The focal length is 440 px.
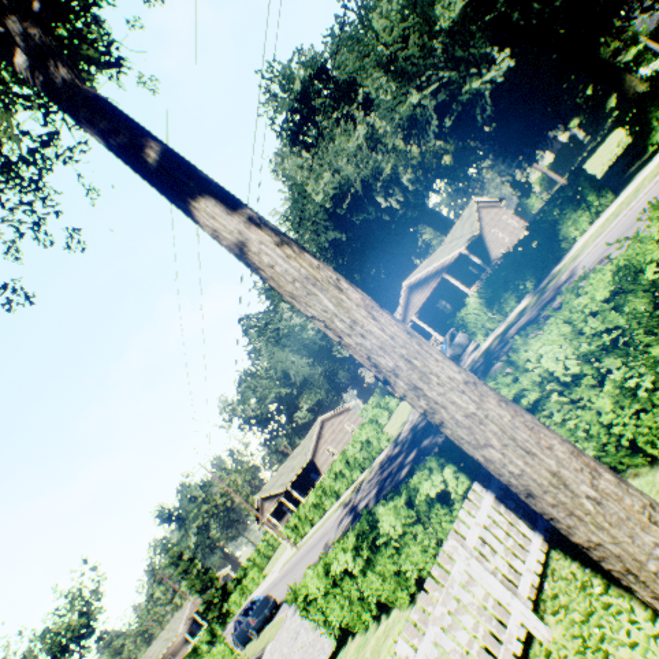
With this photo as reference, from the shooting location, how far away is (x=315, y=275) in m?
4.50

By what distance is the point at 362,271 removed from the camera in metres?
58.1

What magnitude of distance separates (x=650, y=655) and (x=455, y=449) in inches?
139

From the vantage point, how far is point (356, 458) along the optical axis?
34.4 meters

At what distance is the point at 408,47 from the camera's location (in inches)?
631

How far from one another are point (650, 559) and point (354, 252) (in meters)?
53.9

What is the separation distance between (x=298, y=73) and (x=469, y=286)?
127 feet

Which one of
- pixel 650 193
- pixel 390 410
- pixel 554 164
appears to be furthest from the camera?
pixel 554 164

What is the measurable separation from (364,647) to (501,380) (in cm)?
789

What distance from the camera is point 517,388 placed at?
568 cm

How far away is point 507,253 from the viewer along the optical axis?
70.9ft

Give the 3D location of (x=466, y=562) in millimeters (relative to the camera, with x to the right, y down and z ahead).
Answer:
(1657, 2782, 5192)

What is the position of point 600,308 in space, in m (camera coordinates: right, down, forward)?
(2.96, -0.23, 4.65)

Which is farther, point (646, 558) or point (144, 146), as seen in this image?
point (144, 146)

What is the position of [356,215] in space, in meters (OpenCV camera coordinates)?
(3.44, -14.16, 53.87)

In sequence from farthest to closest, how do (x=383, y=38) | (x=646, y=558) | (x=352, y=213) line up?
(x=352, y=213)
(x=383, y=38)
(x=646, y=558)

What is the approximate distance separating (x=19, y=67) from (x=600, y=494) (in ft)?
29.2

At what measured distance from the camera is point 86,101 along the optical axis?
5306mm

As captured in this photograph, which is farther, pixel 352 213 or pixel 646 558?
pixel 352 213

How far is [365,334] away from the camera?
4290 millimetres

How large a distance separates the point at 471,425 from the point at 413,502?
4.39 m

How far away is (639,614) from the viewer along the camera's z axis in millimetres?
4141

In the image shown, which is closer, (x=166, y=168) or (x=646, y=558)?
(x=646, y=558)
